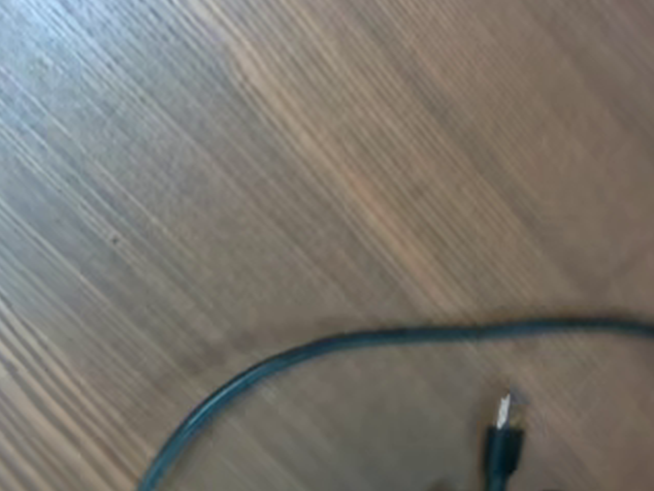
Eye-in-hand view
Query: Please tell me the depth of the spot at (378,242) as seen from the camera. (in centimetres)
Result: It's about 26.7 cm away.
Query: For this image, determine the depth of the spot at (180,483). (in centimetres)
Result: 26.1 cm or so.
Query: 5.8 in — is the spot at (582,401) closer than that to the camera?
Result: No
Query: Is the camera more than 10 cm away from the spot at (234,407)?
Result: Yes
